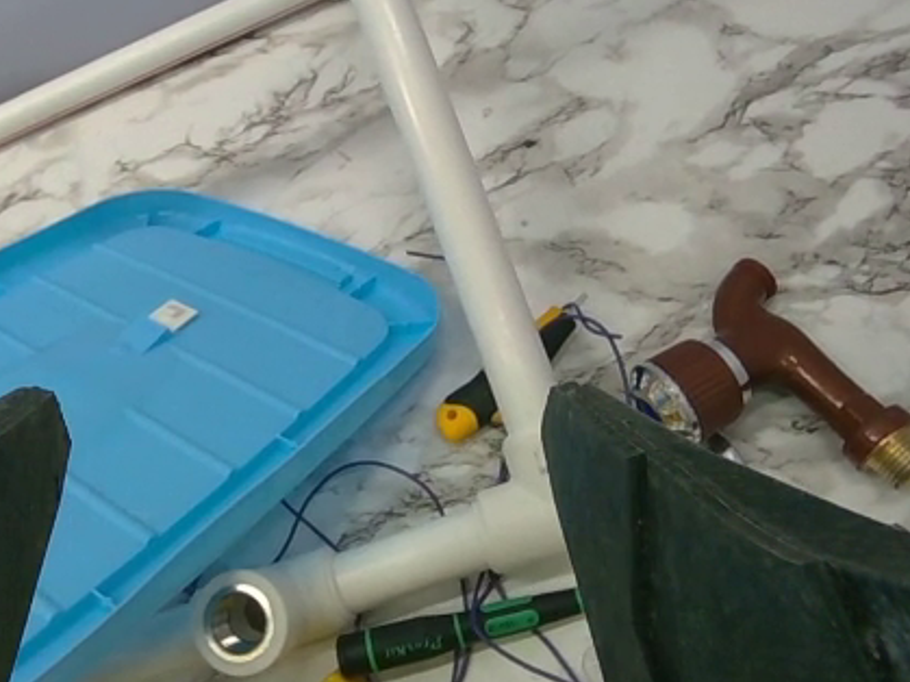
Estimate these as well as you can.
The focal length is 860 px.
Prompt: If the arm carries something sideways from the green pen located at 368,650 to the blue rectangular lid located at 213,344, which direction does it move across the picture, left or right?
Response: Left.

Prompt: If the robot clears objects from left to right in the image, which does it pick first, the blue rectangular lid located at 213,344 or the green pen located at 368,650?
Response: The blue rectangular lid.

